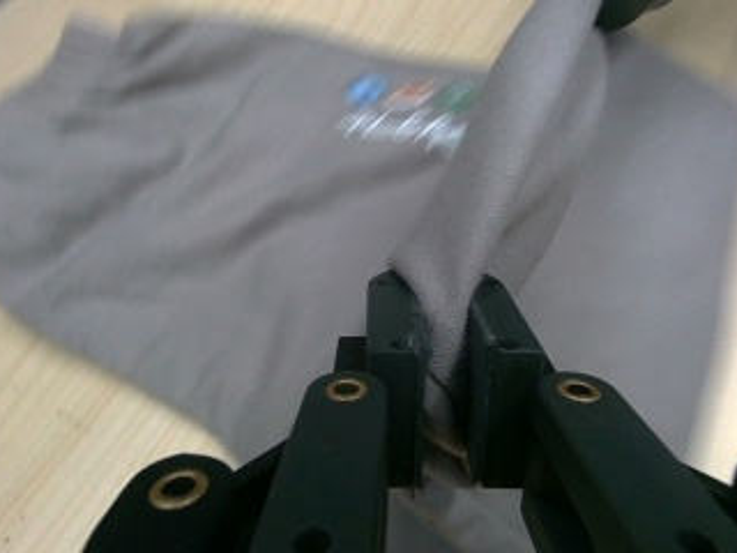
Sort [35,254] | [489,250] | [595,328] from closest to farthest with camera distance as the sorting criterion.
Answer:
[489,250] → [595,328] → [35,254]

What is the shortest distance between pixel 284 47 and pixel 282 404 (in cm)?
20.6

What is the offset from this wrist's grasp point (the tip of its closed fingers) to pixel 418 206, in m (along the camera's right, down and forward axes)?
(0.013, -0.027, 0.115)

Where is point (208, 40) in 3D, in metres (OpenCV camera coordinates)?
(-0.096, -0.141, 0.302)

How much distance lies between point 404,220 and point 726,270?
5.07 inches

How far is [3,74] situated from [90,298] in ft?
0.633

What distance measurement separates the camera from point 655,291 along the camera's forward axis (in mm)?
187

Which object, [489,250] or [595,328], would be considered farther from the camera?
[595,328]

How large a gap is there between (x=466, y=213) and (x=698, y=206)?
0.157 metres

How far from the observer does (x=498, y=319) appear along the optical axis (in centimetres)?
8.6

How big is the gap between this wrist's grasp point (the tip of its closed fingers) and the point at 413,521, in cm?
9.8

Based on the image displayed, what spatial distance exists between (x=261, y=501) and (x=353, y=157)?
0.196 meters

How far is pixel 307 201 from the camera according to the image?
0.232 meters

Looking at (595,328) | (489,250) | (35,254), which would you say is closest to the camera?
(489,250)

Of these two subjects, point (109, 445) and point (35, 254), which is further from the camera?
point (35, 254)

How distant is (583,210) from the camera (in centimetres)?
20.8

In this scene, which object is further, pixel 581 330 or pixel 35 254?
pixel 35 254

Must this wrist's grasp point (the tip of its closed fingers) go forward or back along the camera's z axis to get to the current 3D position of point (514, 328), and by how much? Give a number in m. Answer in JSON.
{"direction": "back", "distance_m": 0.025}

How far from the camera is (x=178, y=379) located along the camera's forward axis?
0.655 ft

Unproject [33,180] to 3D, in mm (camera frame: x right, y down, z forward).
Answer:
(-175, -50, 266)

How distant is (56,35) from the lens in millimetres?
328

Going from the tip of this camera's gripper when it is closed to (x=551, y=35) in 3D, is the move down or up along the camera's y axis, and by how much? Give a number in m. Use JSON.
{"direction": "up", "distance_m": 0.053}

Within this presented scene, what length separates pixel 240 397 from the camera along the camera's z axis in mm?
192

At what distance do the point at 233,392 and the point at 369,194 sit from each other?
103 mm

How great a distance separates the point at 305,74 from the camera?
0.274m

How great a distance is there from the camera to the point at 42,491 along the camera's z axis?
0.186 meters

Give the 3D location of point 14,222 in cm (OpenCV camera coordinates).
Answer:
(-17.6, -2.7, 25.4)
